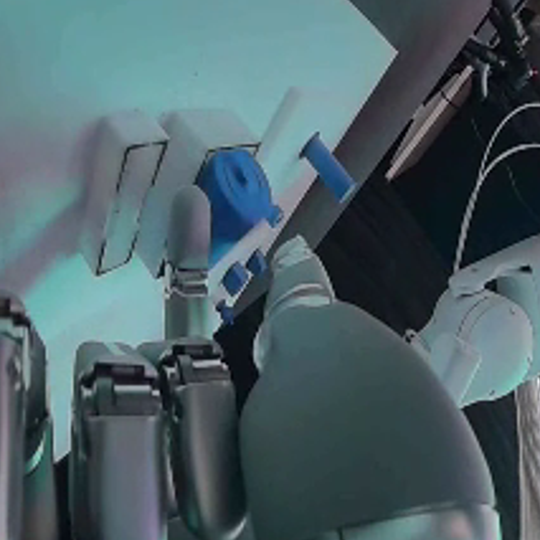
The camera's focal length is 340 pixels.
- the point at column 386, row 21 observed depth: 23.0 cm
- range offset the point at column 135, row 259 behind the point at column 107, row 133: 7.3 cm
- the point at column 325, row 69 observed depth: 20.4 cm
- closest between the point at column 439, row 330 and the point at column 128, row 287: the point at column 128, row 287
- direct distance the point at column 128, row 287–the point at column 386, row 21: 23.9 cm
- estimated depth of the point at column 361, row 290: 150.2 cm
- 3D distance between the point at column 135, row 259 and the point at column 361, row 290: 141.3 cm
